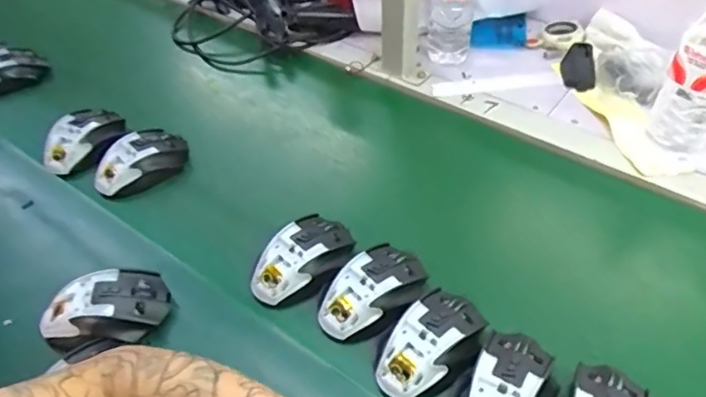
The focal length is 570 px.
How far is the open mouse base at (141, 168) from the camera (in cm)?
71.9
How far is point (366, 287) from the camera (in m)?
0.544
